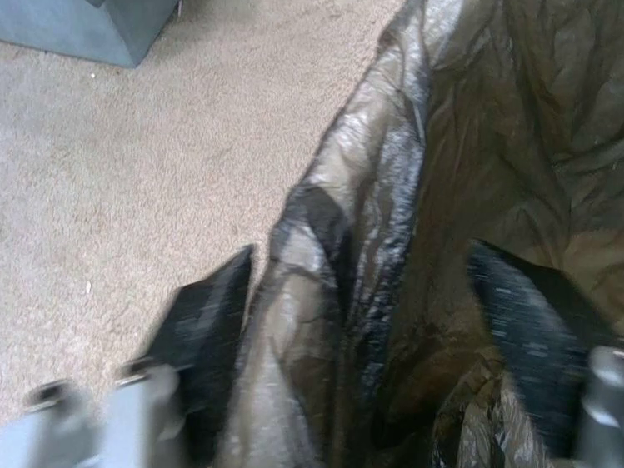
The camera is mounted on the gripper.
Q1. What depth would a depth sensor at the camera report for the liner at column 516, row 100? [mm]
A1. 183

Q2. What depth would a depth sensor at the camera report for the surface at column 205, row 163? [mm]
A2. 397

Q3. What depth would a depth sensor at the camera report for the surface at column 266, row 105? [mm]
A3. 417

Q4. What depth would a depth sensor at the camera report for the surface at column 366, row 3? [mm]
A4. 456

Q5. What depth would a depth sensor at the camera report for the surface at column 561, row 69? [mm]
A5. 176

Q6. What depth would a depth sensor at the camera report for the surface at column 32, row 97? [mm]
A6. 456

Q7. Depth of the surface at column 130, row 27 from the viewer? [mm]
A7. 439

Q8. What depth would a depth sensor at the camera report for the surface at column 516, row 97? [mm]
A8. 182

